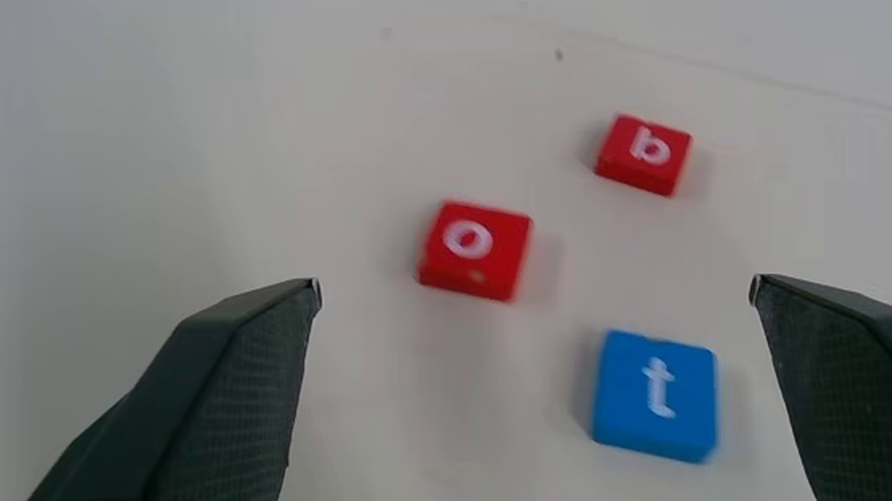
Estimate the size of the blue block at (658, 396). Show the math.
True size ≈ 3.3 cm
Edge pixels: (598, 385), (716, 408)
Size in pixels = √((716 − 598)² + (408 − 385)²) = 120 px
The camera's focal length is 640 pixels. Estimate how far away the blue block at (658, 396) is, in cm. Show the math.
Distance = focal length × true size / size in pixels = 640 × 3.3 / 120 = 17.6 cm
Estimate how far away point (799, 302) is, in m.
0.09
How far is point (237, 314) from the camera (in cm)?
7.9
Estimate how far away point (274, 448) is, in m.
0.08
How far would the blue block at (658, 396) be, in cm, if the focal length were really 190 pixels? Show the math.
Distance = focal length × true size / size in pixels = 190 × 3.3 / 120 = 5.2 cm
